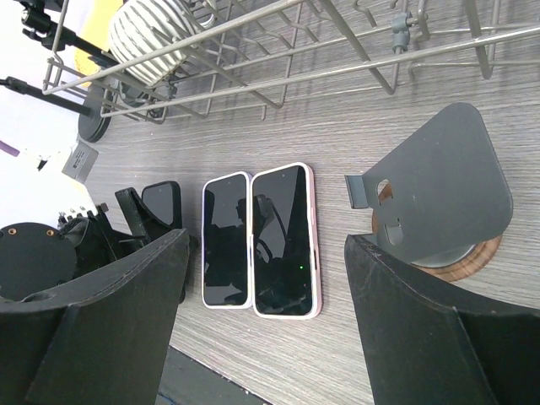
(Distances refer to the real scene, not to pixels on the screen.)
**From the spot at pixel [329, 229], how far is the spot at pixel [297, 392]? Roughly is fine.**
154 millimetres

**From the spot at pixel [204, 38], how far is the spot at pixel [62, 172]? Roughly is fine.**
199 millimetres

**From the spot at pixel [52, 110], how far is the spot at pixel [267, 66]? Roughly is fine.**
585 millimetres

